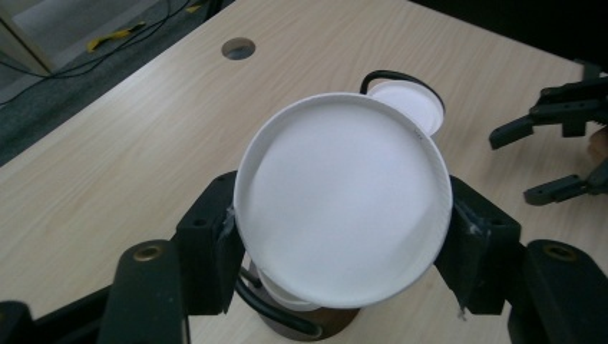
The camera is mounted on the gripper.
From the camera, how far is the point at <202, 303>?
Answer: That's 0.073 m.
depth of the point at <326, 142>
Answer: 0.084 m.
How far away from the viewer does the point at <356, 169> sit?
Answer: I'd say 0.084 m.
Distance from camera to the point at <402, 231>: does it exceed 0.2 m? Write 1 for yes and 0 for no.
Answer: 0
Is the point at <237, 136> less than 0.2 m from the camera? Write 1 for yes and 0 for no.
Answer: 0
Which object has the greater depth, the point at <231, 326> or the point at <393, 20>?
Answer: Looks like the point at <393, 20>.
